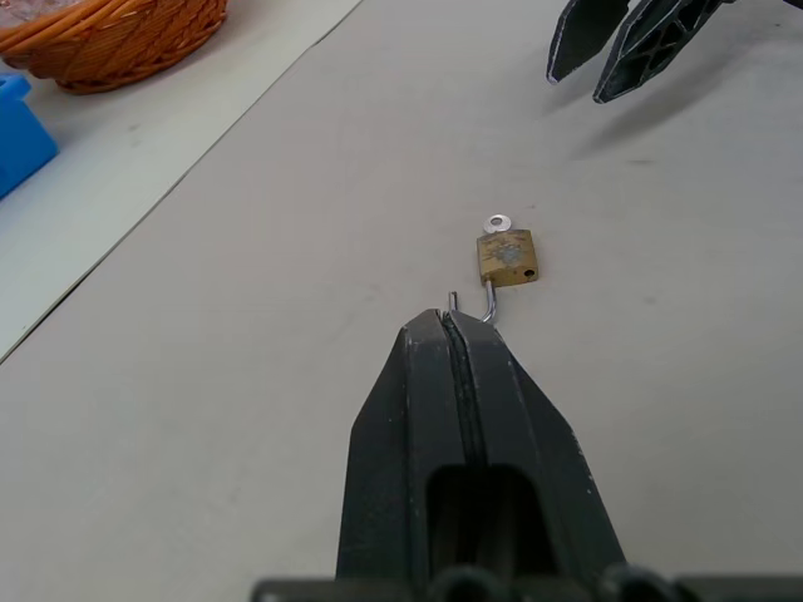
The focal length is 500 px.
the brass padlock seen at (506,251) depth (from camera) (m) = 0.211
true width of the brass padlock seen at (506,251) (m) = 0.023
